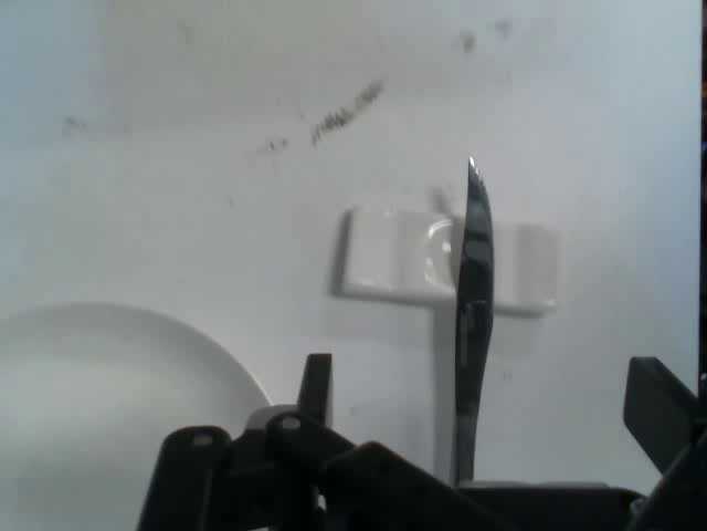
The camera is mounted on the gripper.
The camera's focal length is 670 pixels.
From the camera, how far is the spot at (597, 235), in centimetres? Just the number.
34.1
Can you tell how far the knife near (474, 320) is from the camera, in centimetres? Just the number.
31.3
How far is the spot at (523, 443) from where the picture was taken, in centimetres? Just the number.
32.6
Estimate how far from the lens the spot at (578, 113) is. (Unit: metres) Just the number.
0.348
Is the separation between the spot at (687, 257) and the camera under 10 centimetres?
no
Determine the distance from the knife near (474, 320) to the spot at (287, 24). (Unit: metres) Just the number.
0.174
